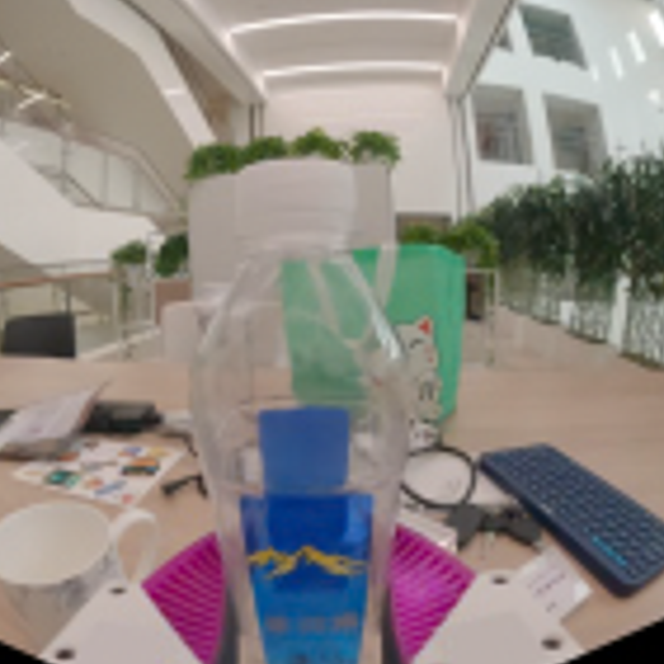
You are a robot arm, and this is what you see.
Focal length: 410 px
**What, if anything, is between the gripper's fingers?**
A clear plastic bottle with a blue label

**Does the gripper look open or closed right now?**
It looks partly open, with its magenta fingers apart on either side of an object.

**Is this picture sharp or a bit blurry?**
A bit blurry

**Estimate how far from the lens pixel (383, 115) is. Answer in feet. Roughly is fine.**
24 feet

